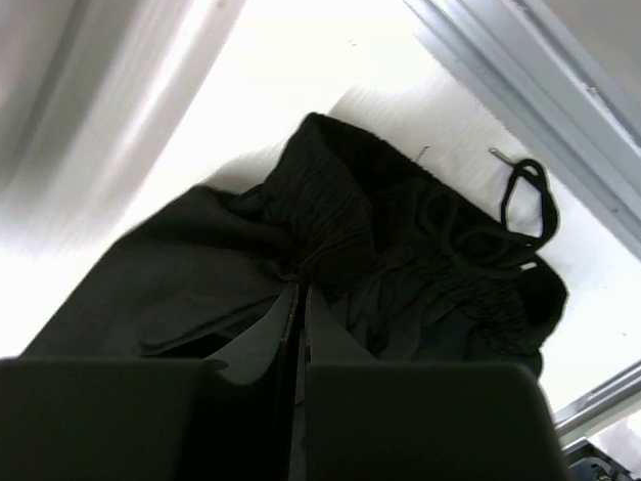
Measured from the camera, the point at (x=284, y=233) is 8.8 in away.
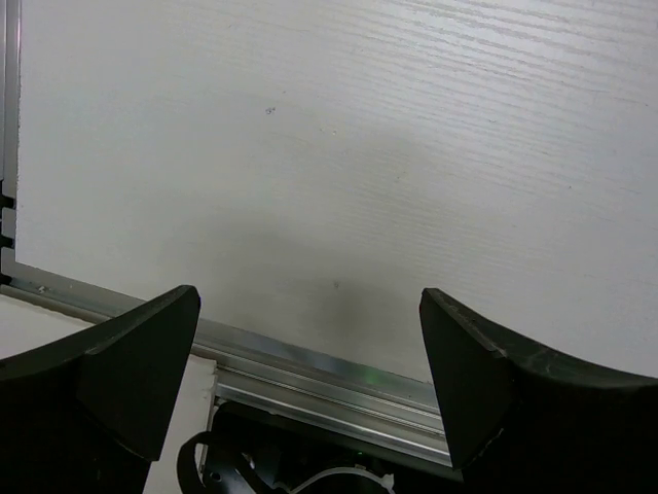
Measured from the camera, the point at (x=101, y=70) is 8.9 in away.
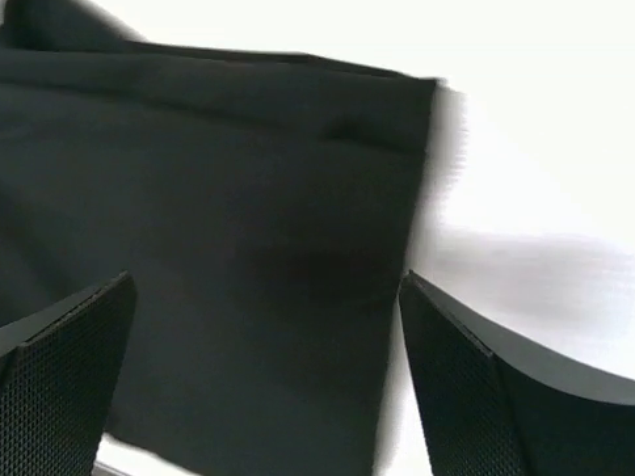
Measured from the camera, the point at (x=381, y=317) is 9.2 in away.
